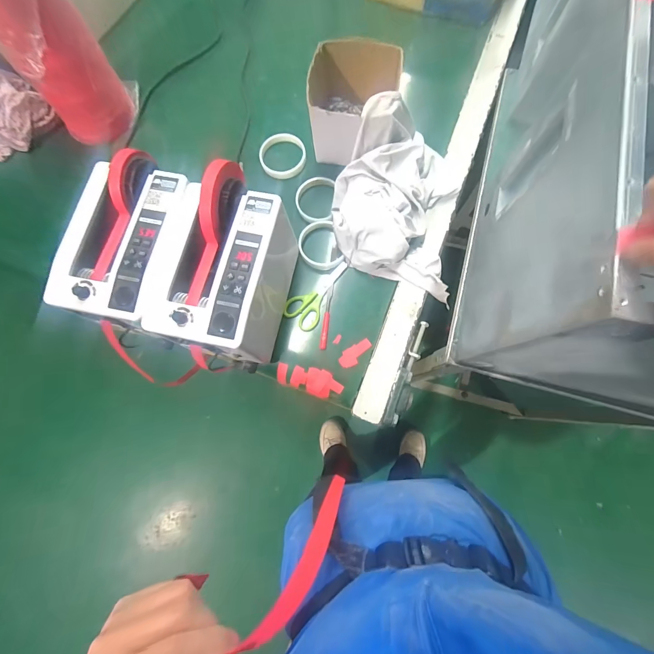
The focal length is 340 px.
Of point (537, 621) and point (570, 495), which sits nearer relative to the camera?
point (537, 621)

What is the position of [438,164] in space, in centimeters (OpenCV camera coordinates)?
(19.9, -29.0, 58.6)

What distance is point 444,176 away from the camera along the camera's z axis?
57.9 centimetres

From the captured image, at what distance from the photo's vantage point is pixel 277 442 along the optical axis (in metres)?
1.352

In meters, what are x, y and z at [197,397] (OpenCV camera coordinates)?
(-0.516, 0.277, 1.357)

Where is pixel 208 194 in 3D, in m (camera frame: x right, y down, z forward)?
(-0.148, -0.167, 0.423)

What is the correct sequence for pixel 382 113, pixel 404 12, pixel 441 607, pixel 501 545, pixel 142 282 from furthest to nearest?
1. pixel 404 12
2. pixel 382 113
3. pixel 142 282
4. pixel 501 545
5. pixel 441 607

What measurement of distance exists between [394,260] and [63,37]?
24.05 inches

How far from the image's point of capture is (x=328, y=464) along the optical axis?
1.128m

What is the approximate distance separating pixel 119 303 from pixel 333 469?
2.950 feet

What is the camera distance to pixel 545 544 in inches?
43.26

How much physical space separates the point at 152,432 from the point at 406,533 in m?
1.289

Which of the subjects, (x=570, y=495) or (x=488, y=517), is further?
(x=570, y=495)

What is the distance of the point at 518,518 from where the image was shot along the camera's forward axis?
3.706 ft

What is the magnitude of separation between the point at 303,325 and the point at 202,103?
0.510 metres

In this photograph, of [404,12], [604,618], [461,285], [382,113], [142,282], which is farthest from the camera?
[604,618]

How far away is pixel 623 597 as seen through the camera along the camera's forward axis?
40.44 inches

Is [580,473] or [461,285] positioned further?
[580,473]

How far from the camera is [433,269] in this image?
1.781ft

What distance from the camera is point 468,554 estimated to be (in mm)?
334

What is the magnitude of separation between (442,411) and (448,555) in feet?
3.009

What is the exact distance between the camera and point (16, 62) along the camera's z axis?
500 mm

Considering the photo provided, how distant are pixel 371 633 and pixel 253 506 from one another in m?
1.243
